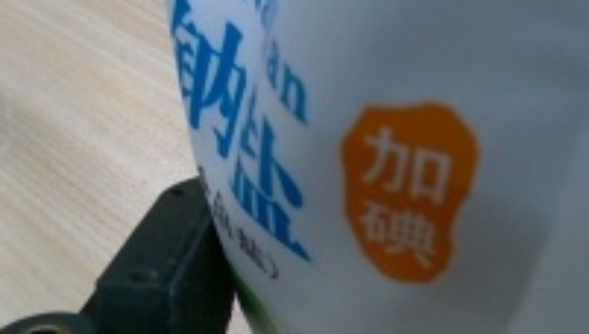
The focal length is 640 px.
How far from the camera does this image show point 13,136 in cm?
21.2

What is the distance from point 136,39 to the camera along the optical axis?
0.799 feet

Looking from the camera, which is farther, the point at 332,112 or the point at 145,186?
the point at 145,186

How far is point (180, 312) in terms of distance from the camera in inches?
2.91

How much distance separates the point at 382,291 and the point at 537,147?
20 mm

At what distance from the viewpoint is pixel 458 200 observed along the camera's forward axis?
0.044 meters

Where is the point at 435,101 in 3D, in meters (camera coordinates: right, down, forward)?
(0.009, -0.004, 0.041)

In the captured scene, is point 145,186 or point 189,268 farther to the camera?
point 145,186

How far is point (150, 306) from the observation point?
0.071m

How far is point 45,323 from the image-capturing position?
0.070m

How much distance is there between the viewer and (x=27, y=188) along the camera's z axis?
0.645 feet

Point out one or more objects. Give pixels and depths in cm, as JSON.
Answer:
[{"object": "bag", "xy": [479, 51], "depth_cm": 3.7}]

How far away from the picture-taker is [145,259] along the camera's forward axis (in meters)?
0.076

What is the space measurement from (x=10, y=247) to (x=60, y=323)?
0.125 metres

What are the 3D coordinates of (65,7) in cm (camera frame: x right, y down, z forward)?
(-8.9, -6.3, 25.8)

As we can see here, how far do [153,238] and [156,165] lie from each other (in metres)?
0.122

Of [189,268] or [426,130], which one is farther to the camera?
[189,268]
